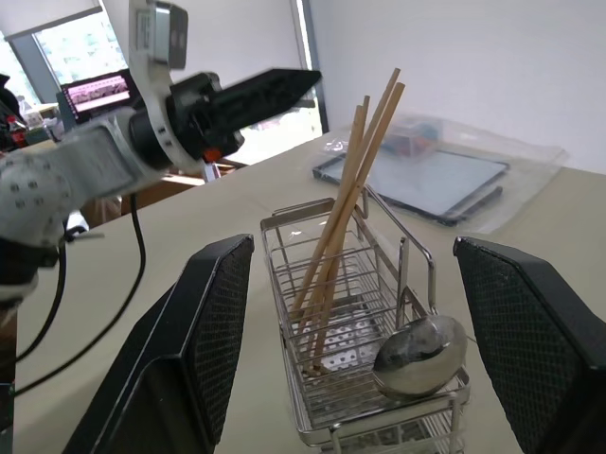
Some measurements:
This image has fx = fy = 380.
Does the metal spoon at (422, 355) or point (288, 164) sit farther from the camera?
point (288, 164)
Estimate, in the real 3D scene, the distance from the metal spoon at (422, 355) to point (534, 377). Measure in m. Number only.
0.092
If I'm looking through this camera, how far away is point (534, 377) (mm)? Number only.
67
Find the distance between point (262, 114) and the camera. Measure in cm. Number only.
26.5
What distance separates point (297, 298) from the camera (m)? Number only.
0.308
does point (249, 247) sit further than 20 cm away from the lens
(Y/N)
N
